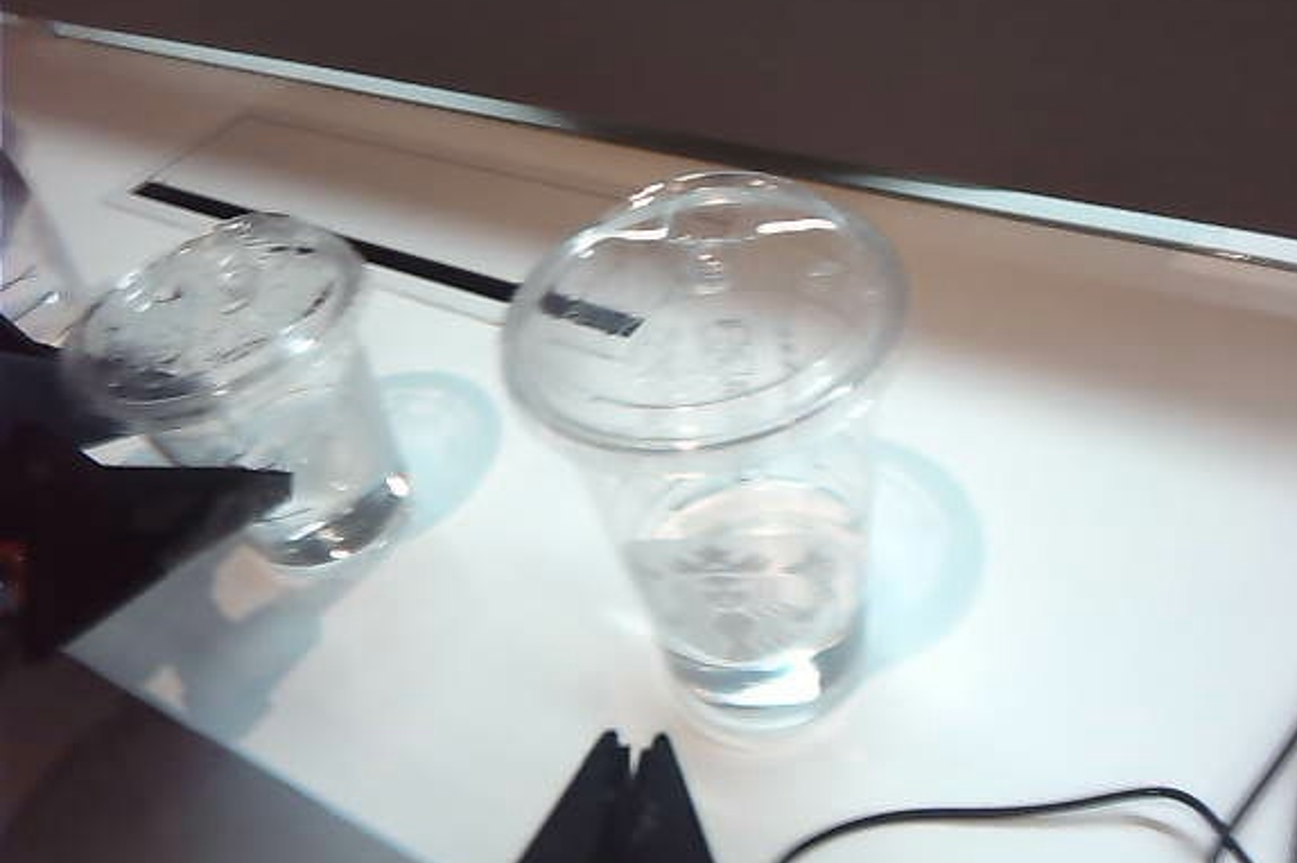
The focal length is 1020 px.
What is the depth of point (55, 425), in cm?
34.1
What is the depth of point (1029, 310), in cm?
43.9
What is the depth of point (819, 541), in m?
0.255
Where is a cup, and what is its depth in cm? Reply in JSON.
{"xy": [701, 342], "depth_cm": 22.9}
